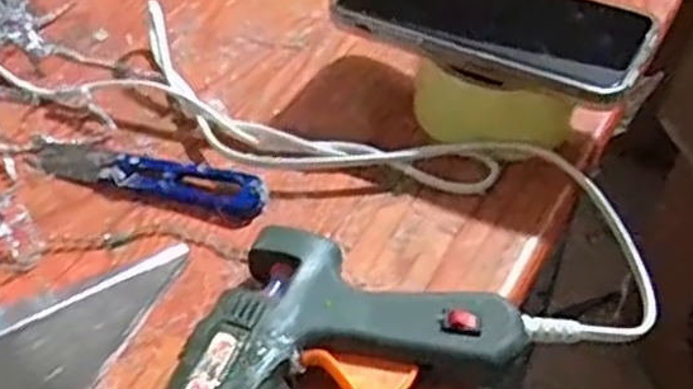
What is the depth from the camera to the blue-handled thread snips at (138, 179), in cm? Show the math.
Edges: (34, 145), (266, 203)
Physical size across the view ~ 11.2 cm
Apparent size = sqrt((266 - 34)**2 + (203 - 145)**2) = 239 px
Focal length ~ 860 px
Depth = focal length * physical size / apparent size = 860 * 11.2 / 239 = 40.3 cm
